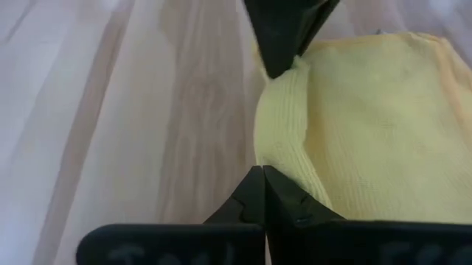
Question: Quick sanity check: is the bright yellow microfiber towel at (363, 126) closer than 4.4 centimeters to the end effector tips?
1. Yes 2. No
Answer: 2

